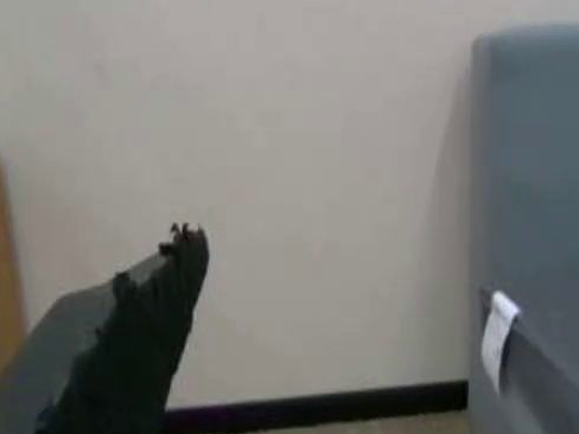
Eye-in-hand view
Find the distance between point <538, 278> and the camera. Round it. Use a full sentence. In camera coordinates, point <538, 278> has a depth of 82 centimeters.
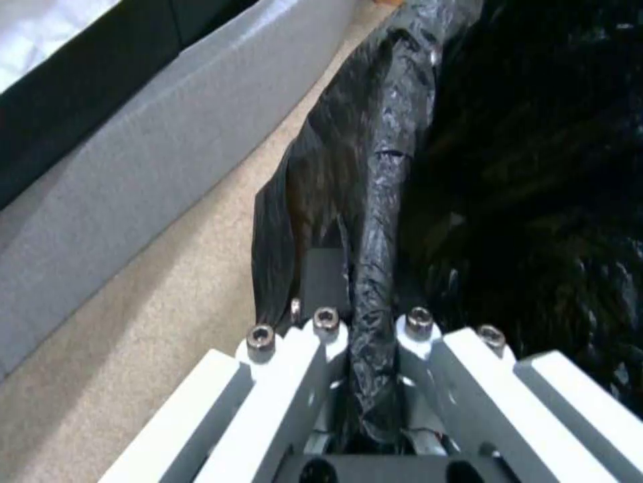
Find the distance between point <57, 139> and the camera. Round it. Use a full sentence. In camera coordinates, point <57, 139> has a depth of 37 centimeters.
